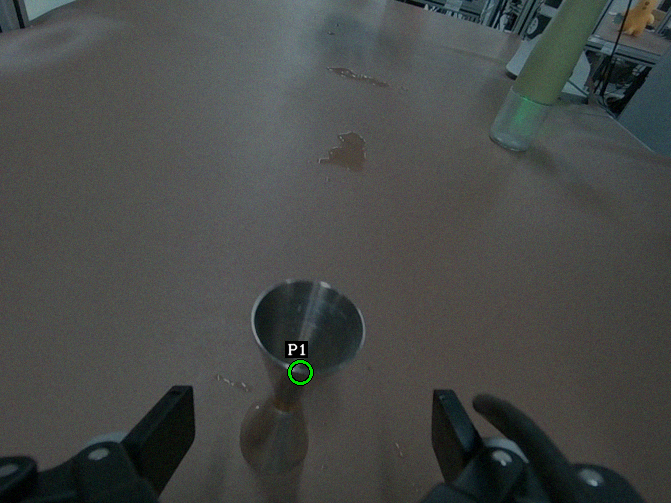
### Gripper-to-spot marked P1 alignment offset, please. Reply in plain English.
Move 0.004 m left and 0.018 m up.

